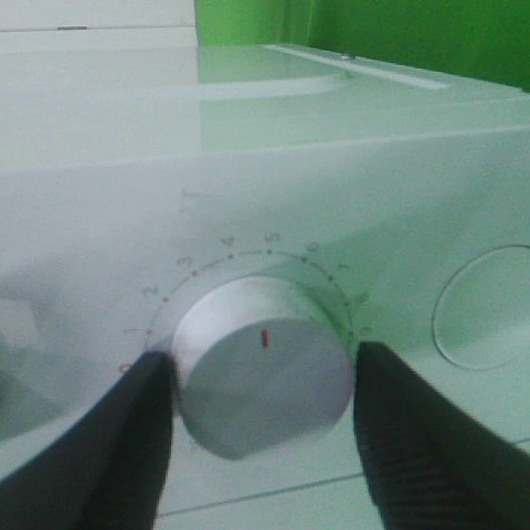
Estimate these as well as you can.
If the round button at <496, 308> tows the timer knob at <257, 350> behind it, which way is the pair heading in the image, left or right?
Answer:
right
After a 90-degree counterclockwise rotation of the image, is the timer knob positioned below or above the round button at <496, 308>?
Answer:
below
